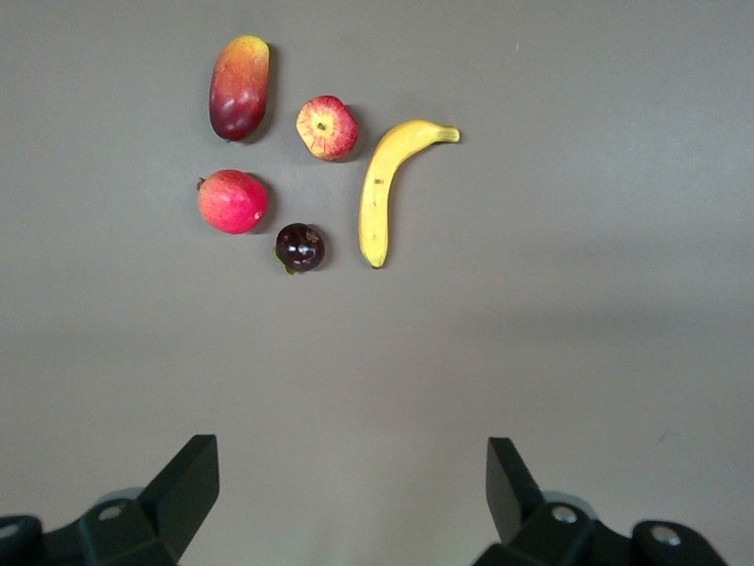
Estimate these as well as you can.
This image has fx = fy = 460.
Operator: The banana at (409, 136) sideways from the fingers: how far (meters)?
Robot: right by 0.043m
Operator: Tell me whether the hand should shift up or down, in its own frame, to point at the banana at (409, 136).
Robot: up
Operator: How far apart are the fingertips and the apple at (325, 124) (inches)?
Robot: 16.8in
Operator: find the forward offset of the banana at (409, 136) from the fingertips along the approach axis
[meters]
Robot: 0.386m
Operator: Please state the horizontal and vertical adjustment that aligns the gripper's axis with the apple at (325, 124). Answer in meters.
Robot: left by 0.052m, up by 0.214m
